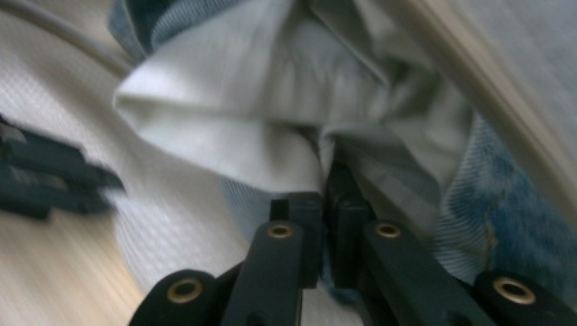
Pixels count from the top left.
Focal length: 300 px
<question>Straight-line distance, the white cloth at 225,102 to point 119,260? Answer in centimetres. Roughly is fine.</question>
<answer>8 cm.</answer>
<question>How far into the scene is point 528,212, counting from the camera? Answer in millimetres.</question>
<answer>68 mm.</answer>
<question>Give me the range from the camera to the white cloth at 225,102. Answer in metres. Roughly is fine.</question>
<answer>0.09 m.</answer>
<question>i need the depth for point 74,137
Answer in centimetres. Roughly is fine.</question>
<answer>13 cm.</answer>
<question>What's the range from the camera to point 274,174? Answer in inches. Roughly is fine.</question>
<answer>4 in.</answer>
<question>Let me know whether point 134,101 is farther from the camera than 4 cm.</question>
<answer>Yes.</answer>
